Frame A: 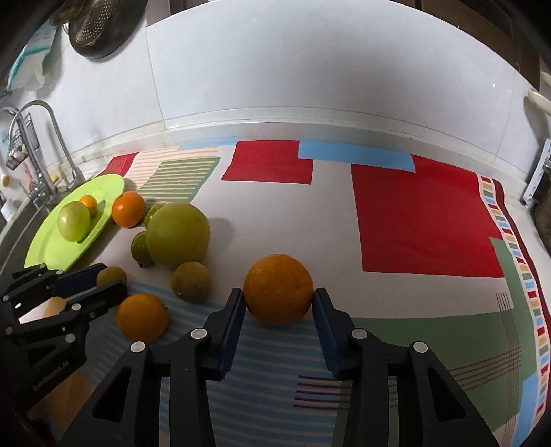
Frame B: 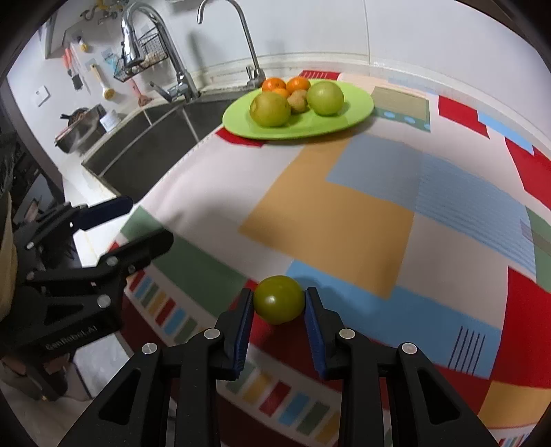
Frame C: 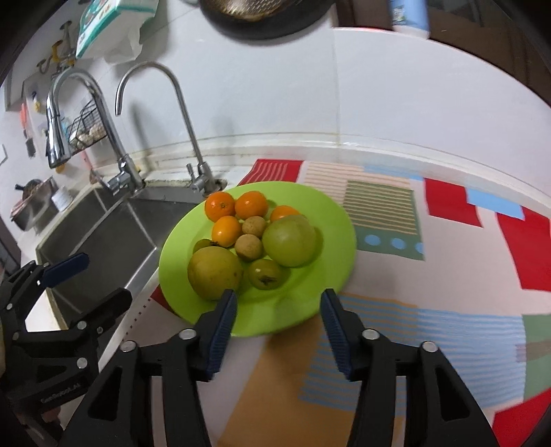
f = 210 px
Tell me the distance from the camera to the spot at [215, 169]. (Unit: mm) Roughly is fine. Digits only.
416
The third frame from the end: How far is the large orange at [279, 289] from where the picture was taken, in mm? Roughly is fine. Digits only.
108
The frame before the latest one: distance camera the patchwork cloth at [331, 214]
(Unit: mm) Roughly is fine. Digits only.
167
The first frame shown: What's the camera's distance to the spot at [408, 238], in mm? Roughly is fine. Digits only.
165
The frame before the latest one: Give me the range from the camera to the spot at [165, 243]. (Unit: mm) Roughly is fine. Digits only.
127
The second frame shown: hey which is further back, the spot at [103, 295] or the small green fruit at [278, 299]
small green fruit at [278, 299]
